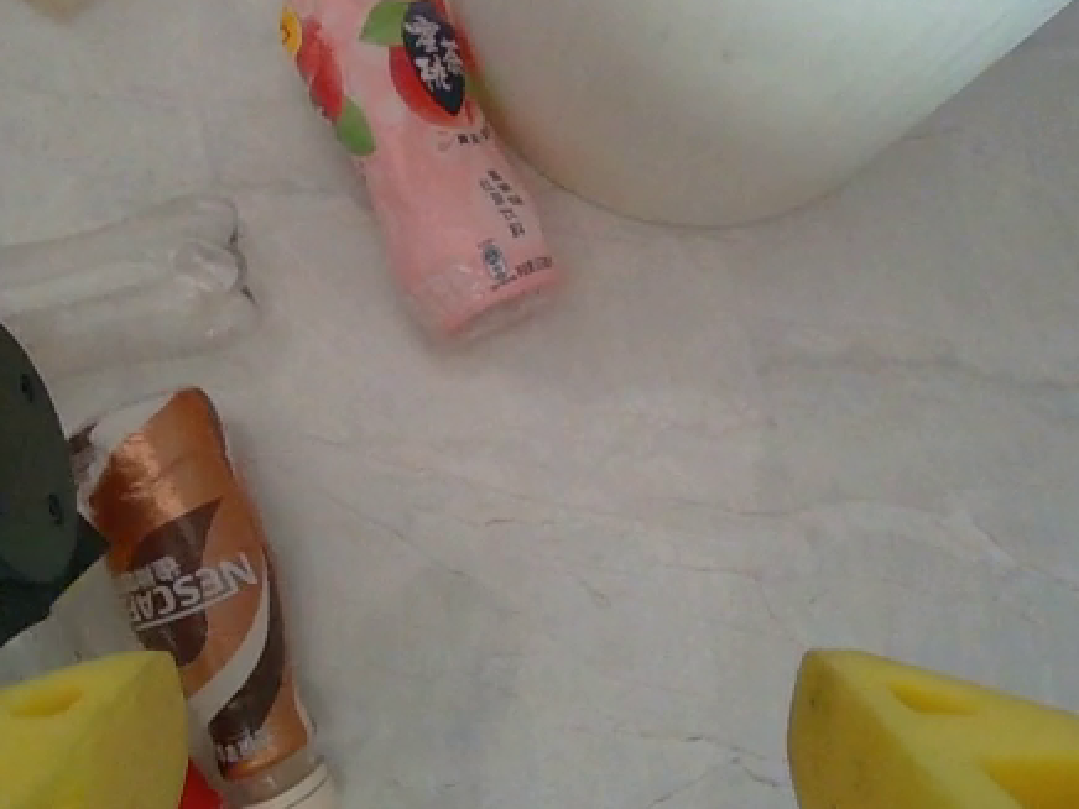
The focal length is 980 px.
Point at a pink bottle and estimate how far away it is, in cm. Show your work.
Location: (372, 38)
Endpoints: (338, 134), (474, 69)
Size in pixels = √((474 - 338)² + (134 - 69)²) = 151 px
Actual size ≈ 6.4 cm
Depth = focal length · actual size / size in pixels = 980 · 6.4 / 151 = 41.5 cm
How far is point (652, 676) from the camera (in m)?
0.382
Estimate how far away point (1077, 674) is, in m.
0.389
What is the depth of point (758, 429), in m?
0.410
